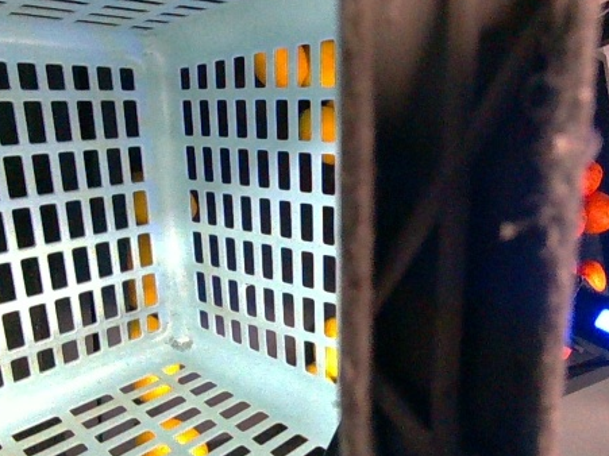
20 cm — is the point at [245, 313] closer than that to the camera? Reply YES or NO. NO
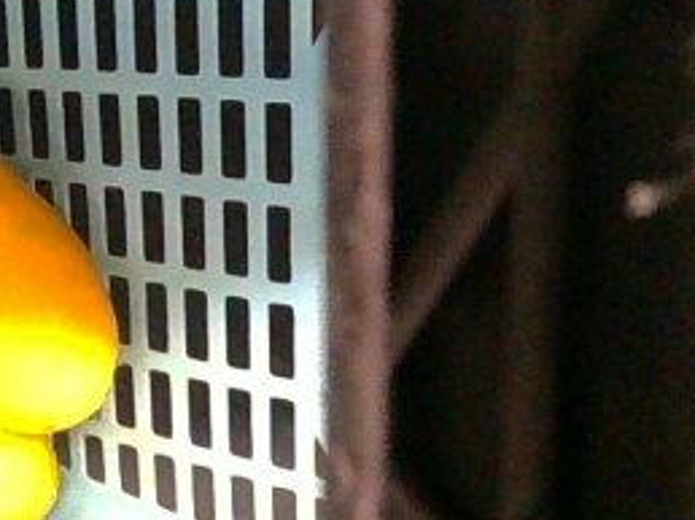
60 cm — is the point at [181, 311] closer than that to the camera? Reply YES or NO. YES
